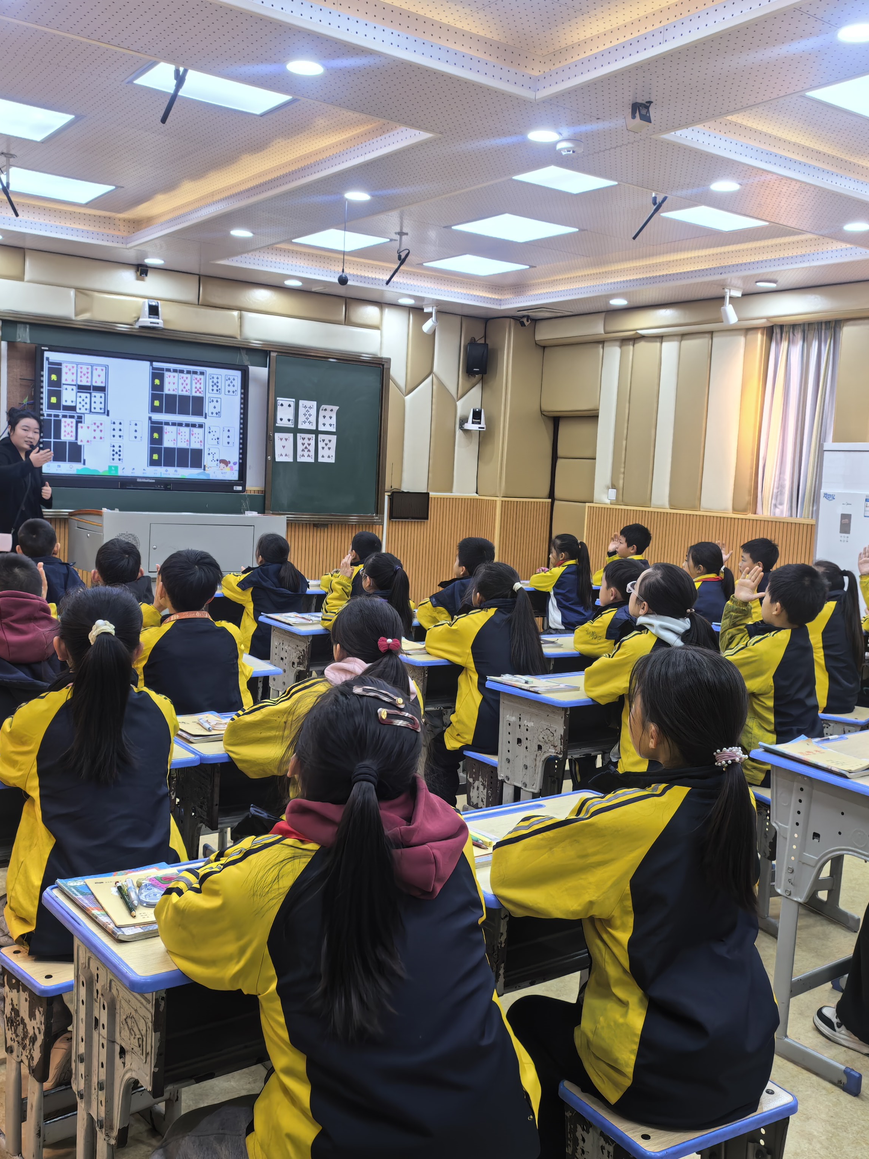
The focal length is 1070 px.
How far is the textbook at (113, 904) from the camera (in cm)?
163.2
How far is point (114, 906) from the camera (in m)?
1.62
